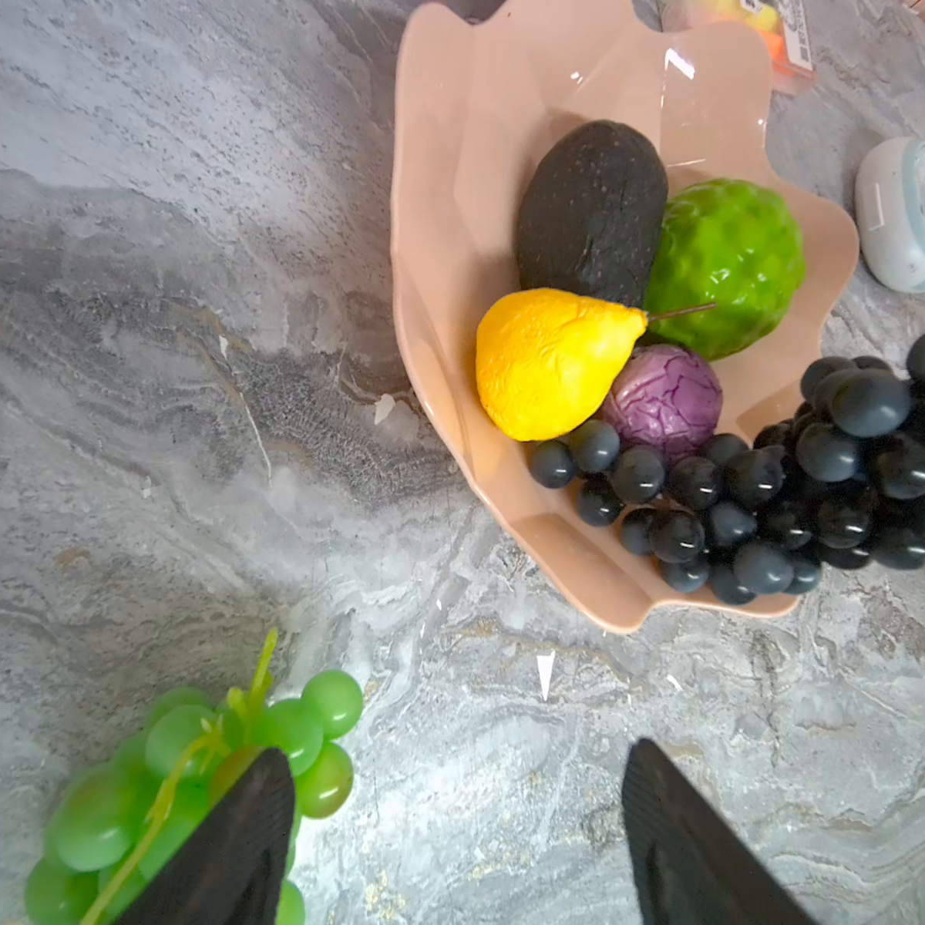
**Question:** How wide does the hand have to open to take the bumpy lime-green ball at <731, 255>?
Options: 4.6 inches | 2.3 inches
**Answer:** 2.3 inches

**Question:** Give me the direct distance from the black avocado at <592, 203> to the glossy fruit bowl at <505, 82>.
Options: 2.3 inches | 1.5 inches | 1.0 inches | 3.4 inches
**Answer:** 2.3 inches

